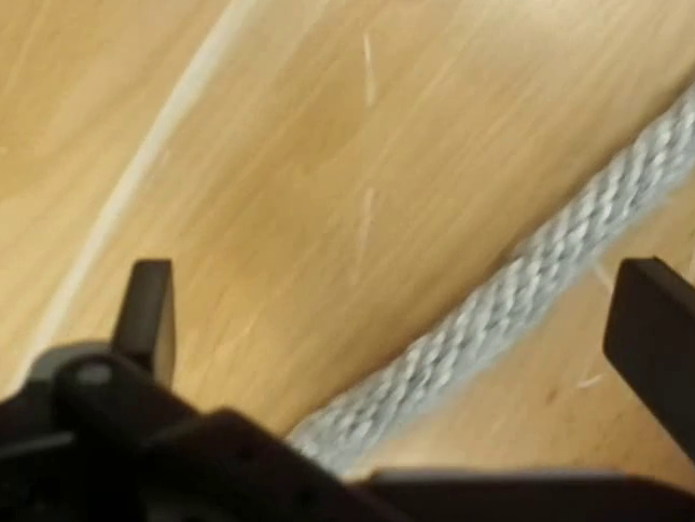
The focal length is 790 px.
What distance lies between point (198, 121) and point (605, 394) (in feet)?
0.481

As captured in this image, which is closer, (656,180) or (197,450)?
(197,450)

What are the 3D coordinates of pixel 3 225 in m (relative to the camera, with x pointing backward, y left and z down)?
(-0.192, 0.087, -0.009)

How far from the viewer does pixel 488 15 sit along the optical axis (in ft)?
0.739

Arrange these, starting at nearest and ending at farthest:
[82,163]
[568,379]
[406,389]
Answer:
[82,163], [406,389], [568,379]

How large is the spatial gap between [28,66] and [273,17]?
64mm

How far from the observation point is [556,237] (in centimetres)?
23.8

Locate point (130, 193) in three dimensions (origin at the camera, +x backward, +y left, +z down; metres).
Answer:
(-0.199, 0.056, -0.017)

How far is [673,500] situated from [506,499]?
1.8 cm

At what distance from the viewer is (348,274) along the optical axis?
0.220 m

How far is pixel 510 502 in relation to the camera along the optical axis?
3.68 inches

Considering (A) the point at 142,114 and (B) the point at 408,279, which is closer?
(A) the point at 142,114

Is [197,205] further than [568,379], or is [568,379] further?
[568,379]

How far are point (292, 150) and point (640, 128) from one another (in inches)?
4.19

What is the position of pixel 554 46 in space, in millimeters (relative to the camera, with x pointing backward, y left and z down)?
(-233, -58, -61)

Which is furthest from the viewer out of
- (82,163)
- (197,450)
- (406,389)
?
(406,389)

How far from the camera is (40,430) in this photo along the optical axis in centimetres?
10.7

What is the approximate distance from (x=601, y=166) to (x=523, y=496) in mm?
167

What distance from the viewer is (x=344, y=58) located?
0.700ft

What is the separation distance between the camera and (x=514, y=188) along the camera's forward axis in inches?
9.19

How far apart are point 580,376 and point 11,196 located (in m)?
0.171

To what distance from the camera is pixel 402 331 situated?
22.7 cm

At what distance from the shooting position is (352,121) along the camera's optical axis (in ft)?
0.707
